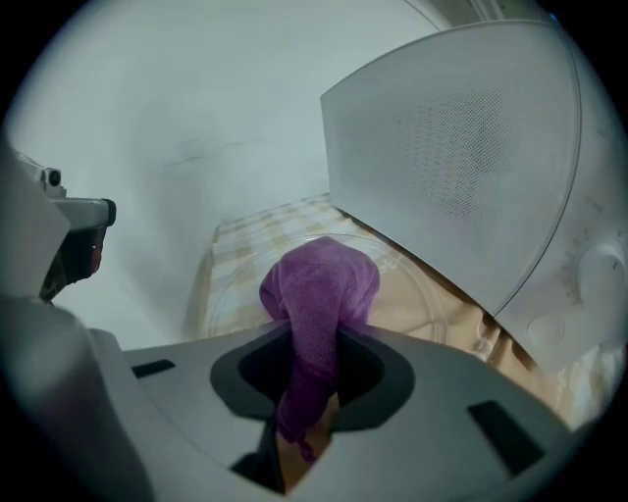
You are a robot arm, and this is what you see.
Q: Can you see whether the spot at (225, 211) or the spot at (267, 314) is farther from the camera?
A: The more distant is the spot at (225, 211).
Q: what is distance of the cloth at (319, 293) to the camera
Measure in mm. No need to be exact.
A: 100mm, roughly.
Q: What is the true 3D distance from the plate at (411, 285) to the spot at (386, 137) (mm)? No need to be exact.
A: approx 179mm
